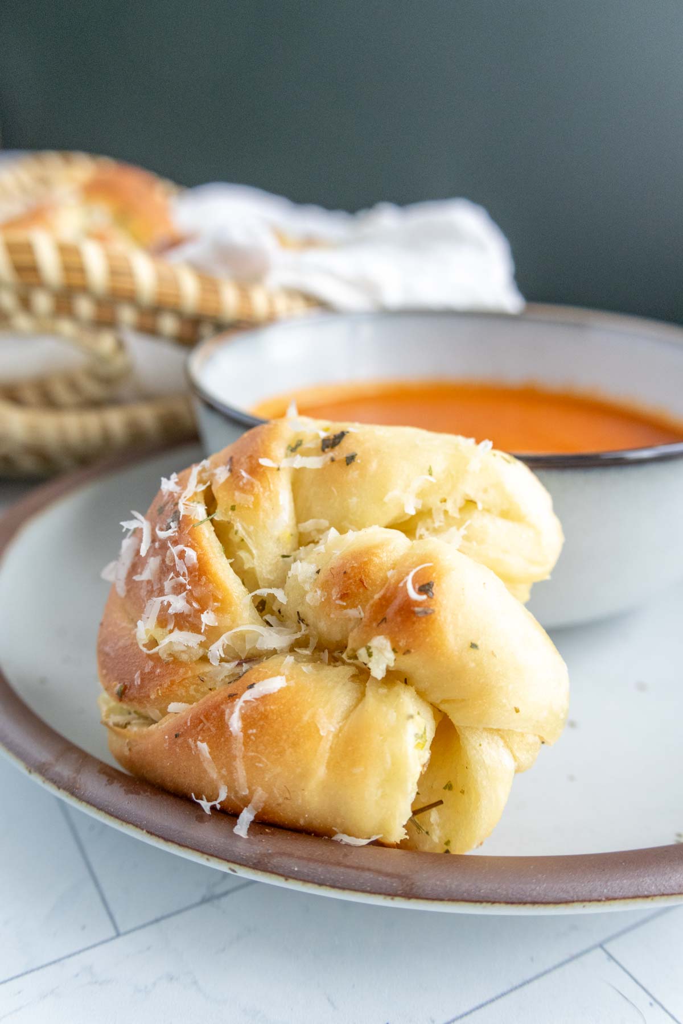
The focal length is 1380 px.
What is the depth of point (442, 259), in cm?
52.8
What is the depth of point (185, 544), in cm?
24.6
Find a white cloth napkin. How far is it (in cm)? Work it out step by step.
Position in the image: (352, 251)
Edge pixels: (177, 223), (512, 269)
Size in pixels = sqrt((512 - 177)**2 + (269 - 223)**2) = 338 px
Real size ~ 13.0 cm
Depth = focal length * real size / size in pixels = 1380 * 13.0 / 338 = 53.1 cm
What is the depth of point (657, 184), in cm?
71.2
